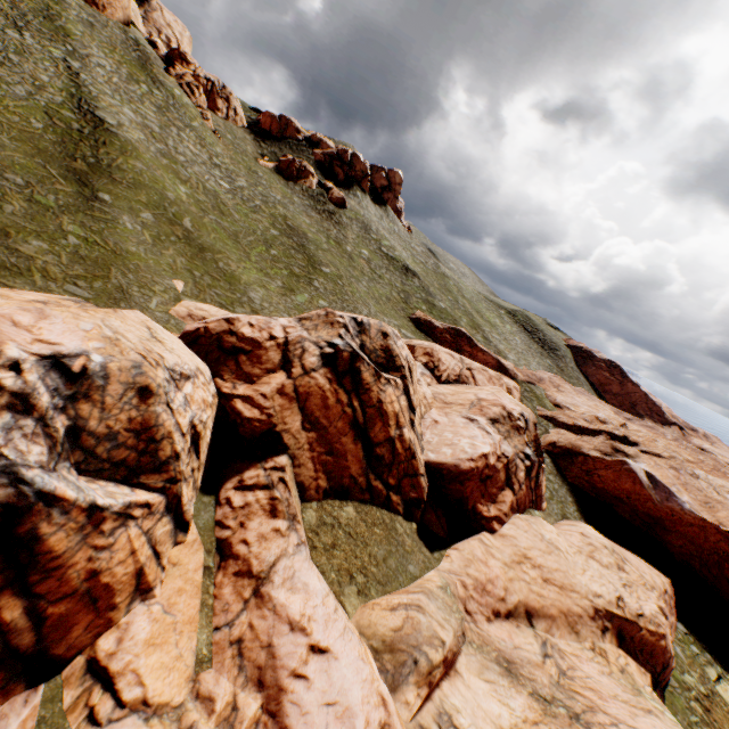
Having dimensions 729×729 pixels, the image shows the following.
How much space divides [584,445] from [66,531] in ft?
147

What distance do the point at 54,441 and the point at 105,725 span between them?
26.2 ft

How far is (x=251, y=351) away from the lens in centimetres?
1975

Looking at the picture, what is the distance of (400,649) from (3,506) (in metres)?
13.8

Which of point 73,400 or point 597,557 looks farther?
point 597,557

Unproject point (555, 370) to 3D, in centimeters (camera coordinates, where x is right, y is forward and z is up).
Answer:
(3546, 6775, -116)

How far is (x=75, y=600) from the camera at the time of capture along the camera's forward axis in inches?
405

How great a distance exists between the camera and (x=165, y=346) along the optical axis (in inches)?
587

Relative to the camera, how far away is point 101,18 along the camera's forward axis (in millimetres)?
43281

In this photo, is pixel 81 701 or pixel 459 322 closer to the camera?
pixel 81 701

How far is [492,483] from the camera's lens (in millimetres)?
25562

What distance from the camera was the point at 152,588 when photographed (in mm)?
12398

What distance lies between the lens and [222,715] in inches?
439

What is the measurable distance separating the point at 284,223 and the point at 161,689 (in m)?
42.9

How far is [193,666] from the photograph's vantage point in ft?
39.8

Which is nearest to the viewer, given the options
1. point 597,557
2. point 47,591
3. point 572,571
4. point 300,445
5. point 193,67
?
point 47,591

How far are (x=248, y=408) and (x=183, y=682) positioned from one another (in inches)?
403

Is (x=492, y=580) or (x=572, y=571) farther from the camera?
(x=572, y=571)

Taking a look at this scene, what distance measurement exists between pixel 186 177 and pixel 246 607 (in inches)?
1471

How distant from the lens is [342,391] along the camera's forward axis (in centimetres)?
2109

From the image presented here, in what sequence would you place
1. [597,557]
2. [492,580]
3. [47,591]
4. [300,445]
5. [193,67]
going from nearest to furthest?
[47,591] < [300,445] < [492,580] < [597,557] < [193,67]

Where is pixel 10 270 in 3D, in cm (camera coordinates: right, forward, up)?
(-1781, 1836, 473)

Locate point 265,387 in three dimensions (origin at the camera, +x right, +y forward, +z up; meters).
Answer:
(-5.11, 18.91, -1.21)
